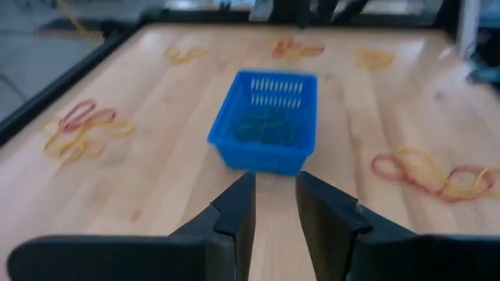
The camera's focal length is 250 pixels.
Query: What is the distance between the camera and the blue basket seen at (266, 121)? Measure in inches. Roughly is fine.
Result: 14
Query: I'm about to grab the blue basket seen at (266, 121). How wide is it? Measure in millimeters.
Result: 112
